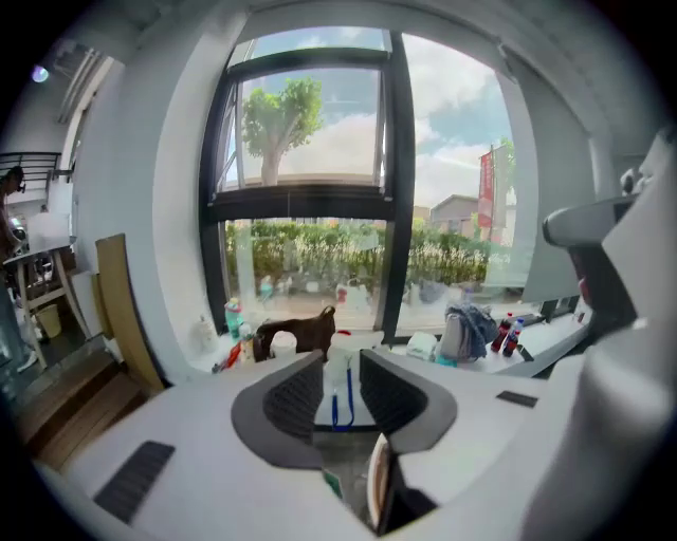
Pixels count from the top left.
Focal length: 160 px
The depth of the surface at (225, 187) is 26.1 inches.
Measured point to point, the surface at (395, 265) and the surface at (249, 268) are 31.1 inches apart.
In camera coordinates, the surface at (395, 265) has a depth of 25.3 inches.
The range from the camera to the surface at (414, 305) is 34.8 inches.
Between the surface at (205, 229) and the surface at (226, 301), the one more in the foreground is the surface at (205, 229).
